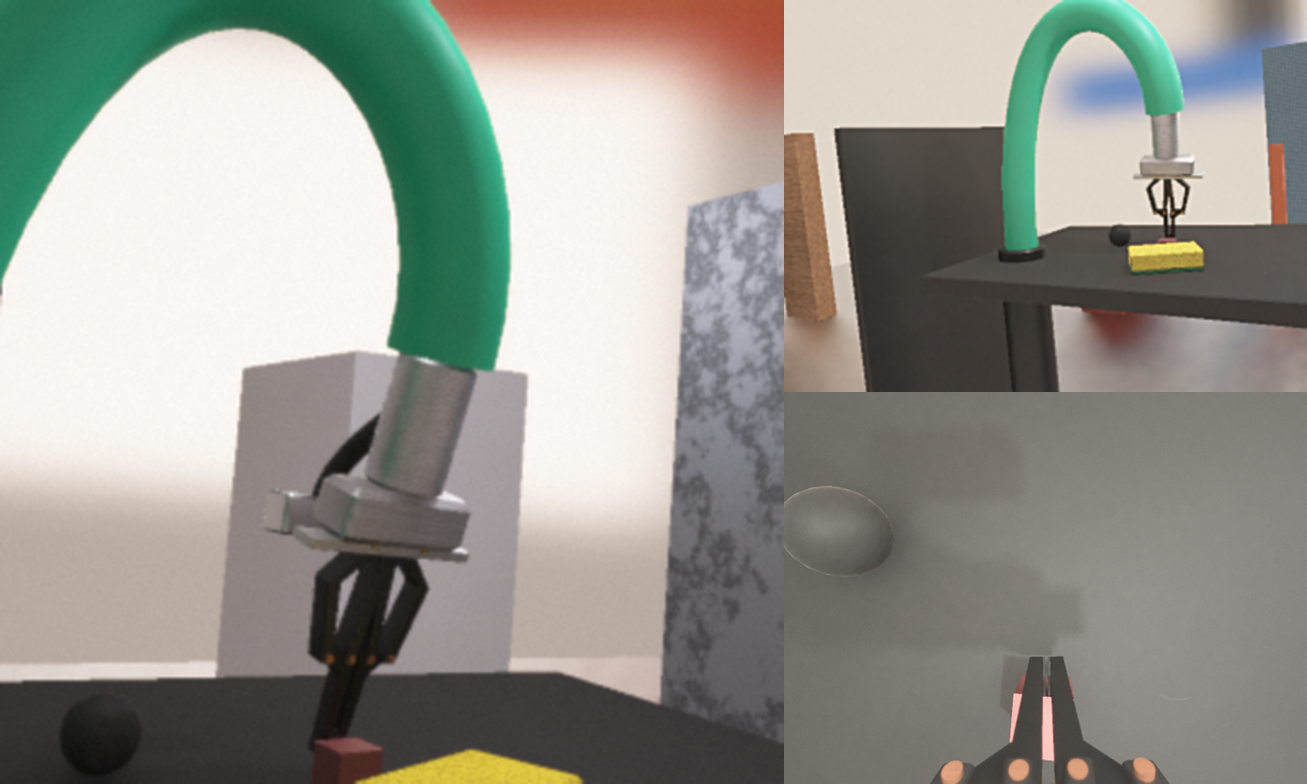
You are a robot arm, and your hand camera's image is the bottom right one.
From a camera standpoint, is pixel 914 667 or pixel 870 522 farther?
pixel 914 667

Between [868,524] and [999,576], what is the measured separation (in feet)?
0.213

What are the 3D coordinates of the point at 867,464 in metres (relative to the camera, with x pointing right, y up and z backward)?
(-0.107, 0.074, -0.139)

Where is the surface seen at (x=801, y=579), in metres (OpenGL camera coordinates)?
(-0.145, 0.005, -0.137)

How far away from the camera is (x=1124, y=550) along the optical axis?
12.8 centimetres

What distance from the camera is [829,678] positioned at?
0.134m

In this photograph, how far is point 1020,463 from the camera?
0.437 feet

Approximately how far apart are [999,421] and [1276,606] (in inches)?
7.23

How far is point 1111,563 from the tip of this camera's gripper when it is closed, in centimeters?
6.5

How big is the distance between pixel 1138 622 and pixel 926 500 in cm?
13.9

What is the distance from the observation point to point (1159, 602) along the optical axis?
0.125 metres

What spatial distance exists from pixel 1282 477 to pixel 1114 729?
6.42 inches

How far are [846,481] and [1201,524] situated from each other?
20.7cm

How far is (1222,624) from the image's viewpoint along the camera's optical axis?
12.3 cm

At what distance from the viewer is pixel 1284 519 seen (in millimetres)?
124

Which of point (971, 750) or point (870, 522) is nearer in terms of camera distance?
point (870, 522)

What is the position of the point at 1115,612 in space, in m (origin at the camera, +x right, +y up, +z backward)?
(0.038, -0.014, -0.126)

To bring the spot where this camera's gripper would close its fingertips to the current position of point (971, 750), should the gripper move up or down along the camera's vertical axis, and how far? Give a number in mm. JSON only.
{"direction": "down", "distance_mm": 52}

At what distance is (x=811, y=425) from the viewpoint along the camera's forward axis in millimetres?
142

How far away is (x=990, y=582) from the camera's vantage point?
13.1 cm

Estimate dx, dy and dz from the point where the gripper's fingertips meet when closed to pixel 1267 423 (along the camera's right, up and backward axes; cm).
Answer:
(12.1, 12.7, -1.7)

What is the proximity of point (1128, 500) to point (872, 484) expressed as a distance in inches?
5.94

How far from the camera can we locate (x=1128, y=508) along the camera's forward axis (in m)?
0.128

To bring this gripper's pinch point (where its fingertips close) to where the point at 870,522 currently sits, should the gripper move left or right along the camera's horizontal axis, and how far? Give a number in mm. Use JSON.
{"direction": "left", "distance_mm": 81}
